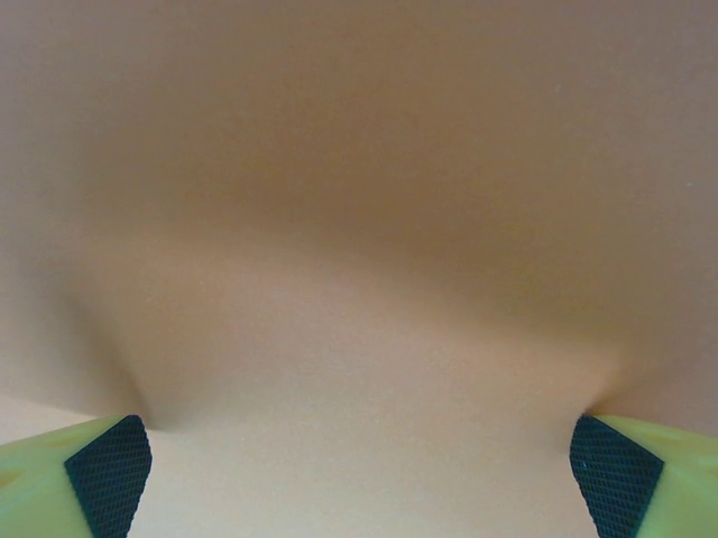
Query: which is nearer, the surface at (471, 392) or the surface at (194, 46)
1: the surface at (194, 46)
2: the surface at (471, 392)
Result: 1
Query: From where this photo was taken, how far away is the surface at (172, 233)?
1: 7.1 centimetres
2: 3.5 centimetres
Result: 1
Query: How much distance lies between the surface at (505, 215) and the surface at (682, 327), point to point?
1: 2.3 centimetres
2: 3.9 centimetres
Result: 2
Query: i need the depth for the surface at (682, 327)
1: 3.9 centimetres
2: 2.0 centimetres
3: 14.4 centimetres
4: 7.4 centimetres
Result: 4
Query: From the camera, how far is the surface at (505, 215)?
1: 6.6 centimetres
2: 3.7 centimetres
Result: 1
